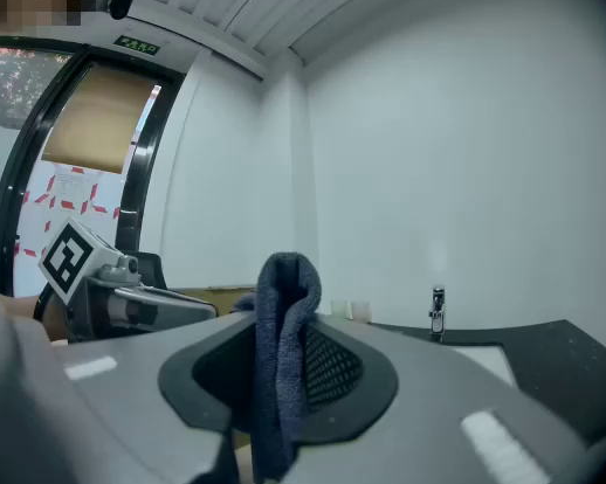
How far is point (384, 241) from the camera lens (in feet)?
2.38

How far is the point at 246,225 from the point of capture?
95.5 centimetres

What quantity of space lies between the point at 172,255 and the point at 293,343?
2.670 feet

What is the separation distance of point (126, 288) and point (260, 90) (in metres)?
1.63

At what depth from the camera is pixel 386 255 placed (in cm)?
71.4

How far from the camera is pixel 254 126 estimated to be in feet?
3.44

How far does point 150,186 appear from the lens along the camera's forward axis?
0.60 meters

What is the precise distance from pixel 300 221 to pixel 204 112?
34.59 inches

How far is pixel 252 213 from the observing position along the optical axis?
98.8 cm

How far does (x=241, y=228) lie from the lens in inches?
36.66

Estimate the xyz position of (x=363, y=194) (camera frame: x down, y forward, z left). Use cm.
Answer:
(-21.7, 79.5, -28.4)

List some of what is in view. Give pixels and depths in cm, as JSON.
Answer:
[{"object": "cloth", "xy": [284, 353], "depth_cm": 9.2}]

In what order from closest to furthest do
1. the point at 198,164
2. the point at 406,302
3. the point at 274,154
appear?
the point at 406,302, the point at 198,164, the point at 274,154

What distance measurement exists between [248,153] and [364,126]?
70.0 cm

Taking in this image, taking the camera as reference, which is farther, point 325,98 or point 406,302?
point 325,98

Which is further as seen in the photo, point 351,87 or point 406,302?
point 351,87

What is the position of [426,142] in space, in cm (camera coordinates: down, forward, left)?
(-40.2, 60.7, -52.9)

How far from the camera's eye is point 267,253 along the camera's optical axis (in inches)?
35.08
